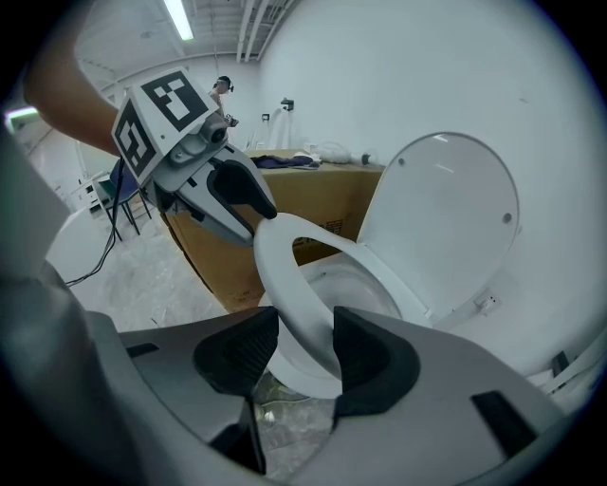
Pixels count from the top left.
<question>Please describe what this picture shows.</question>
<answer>Two grippers are holding the raised seat of a white toilet beside a large cardboard box in a room with white walls.</answer>
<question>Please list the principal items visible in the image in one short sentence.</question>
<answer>The image shows a toilet, two grippers, black-and-white markers, a cardboard box, a chair and a ceiling light.</answer>
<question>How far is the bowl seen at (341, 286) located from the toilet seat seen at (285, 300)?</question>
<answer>44.5 centimetres</answer>
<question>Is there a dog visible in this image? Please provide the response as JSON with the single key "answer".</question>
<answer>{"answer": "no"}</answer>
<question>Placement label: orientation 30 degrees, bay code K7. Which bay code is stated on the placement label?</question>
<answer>Bay code K7</answer>
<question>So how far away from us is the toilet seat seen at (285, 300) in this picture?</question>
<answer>10.7 centimetres</answer>
